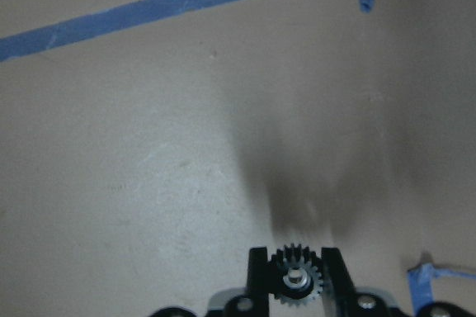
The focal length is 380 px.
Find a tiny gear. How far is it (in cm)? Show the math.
Pixel: (299, 282)
Opposite edges: (294, 246), (300, 304)
Apparent size = √((300 − 294)² + (304 − 246)²) = 58 px
Actual size ≈ 2.2 cm
Depth = focal length × actual size / apparent size = 380 × 2.2 / 58 = 14.4 cm
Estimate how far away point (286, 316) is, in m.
0.19
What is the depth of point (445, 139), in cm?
17.0
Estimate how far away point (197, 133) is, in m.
0.18
